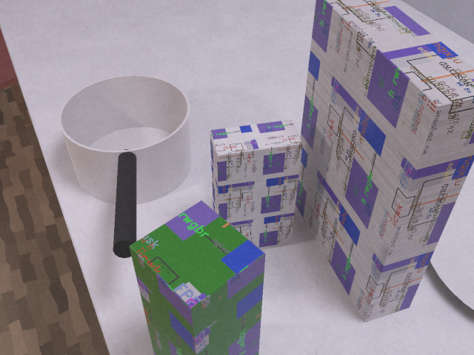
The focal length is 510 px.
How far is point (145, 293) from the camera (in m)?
0.399
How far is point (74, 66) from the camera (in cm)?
92.0
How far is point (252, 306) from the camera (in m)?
0.399
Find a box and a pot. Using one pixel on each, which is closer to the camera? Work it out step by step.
Box: pixel (257, 180), depth ≈ 53.4 cm
Pot: pixel (128, 126), depth ≈ 78.2 cm
Comparison: 53.4 < 78.2
Closer: box
